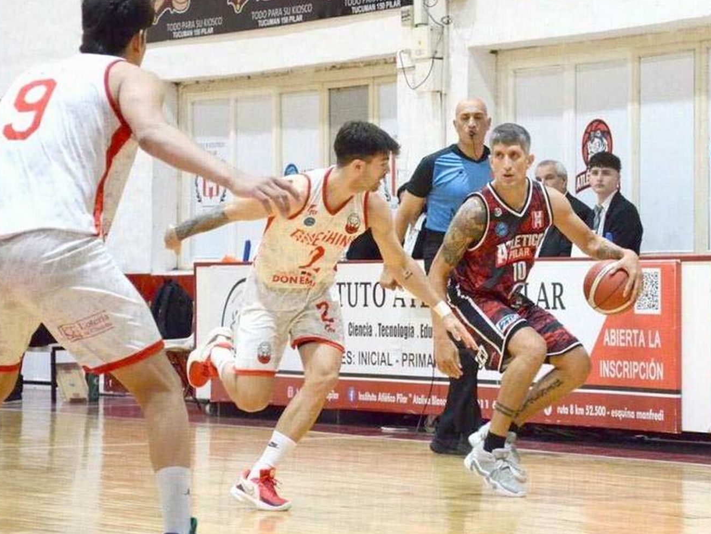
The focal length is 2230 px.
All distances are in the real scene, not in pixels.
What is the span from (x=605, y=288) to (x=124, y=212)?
13.4 m

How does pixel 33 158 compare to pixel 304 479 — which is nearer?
pixel 33 158

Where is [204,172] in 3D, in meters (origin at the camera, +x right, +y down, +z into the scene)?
(-0.44, -0.27, 6.45)

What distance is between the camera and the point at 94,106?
275 inches

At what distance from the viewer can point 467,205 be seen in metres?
12.3

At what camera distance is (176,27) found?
932 inches

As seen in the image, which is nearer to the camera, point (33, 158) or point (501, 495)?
point (33, 158)

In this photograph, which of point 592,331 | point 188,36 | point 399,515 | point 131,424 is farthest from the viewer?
point 188,36

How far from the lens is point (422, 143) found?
2029 centimetres

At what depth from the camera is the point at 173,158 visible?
6617 millimetres

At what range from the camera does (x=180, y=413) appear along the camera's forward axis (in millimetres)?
7009

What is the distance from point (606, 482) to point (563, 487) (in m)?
0.44

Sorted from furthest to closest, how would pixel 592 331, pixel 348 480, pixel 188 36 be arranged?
pixel 188 36
pixel 592 331
pixel 348 480

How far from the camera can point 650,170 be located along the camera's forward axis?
1868 cm

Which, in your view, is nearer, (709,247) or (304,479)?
(304,479)

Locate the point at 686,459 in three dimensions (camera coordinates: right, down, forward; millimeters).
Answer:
(2109, 1228, 14224)

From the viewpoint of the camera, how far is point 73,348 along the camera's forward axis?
6.97 metres

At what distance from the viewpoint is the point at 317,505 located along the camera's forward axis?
1083 centimetres

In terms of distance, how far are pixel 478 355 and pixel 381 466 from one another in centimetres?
161

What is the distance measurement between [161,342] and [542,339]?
5.02m

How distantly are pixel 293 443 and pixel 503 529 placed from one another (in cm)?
152

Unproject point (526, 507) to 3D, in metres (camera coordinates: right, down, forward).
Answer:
(0.83, 1.16, 10.80)

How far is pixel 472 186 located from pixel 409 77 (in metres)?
5.85
